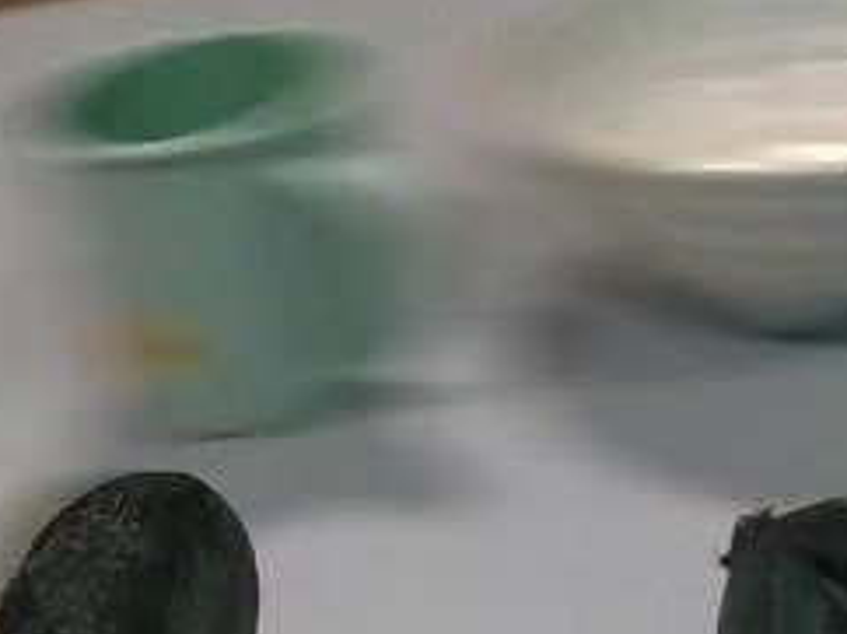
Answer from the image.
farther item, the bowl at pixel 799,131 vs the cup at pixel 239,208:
the bowl
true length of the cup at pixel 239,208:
4 inches
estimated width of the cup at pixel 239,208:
3 inches
